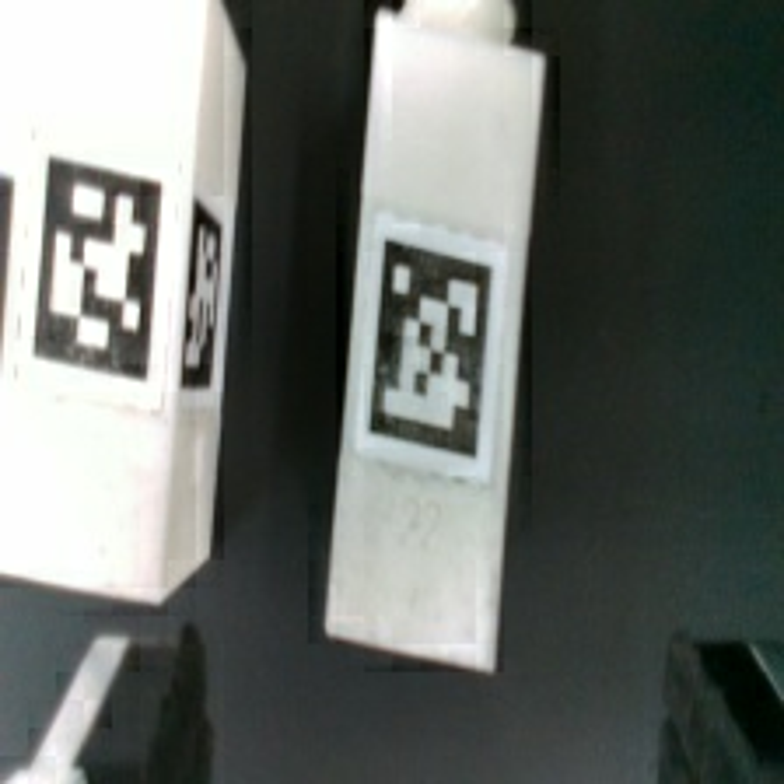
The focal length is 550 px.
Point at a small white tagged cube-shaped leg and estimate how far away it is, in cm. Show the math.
Location: (453, 131)
Opposite edges: (354, 325), (515, 338)
Apparent size = sqrt((515 - 354)**2 + (338 - 325)**2) = 162 px
True size ~ 2.8 cm
Depth = focal length * true size / apparent size = 550 * 2.8 / 162 = 9.5 cm
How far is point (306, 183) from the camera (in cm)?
12.9
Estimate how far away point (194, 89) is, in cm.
9.5
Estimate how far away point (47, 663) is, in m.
0.123
